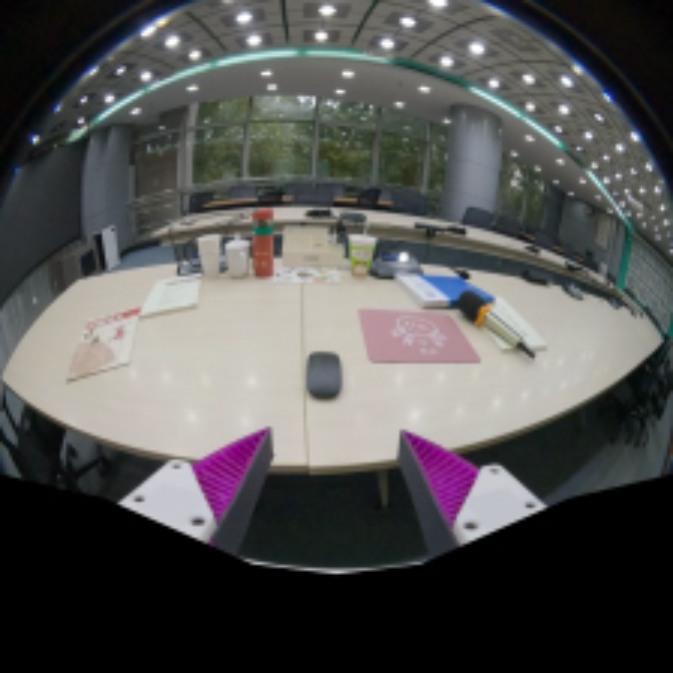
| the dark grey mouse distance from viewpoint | 43 centimeters |
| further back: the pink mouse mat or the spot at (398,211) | The spot at (398,211) |
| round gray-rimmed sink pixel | Round gray-rimmed sink not visible |
